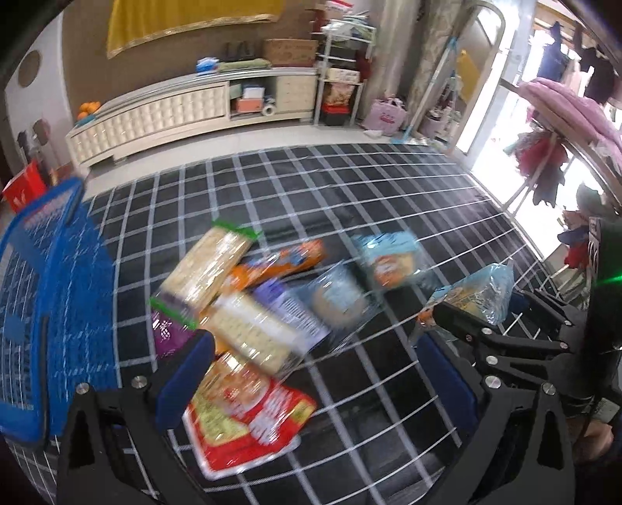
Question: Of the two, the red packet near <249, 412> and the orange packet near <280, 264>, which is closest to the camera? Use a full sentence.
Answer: Checking the red packet near <249, 412> against the orange packet near <280, 264>, the one with less depth is the red packet.

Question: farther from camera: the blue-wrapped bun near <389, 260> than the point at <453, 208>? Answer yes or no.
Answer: no

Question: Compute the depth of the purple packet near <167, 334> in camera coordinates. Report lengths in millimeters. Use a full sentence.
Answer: Looking through the camera, the purple packet near <167, 334> is about 191 mm away.

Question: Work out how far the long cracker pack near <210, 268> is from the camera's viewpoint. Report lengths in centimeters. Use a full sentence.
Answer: The camera is separated from the long cracker pack near <210, 268> by 23.5 cm.

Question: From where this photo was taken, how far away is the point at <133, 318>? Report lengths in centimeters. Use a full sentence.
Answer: Seen from the camera, the point at <133, 318> lies at a depth of 20.3 cm.

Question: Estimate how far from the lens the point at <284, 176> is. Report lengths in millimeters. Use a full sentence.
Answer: The point at <284, 176> sits 374 mm from the camera.

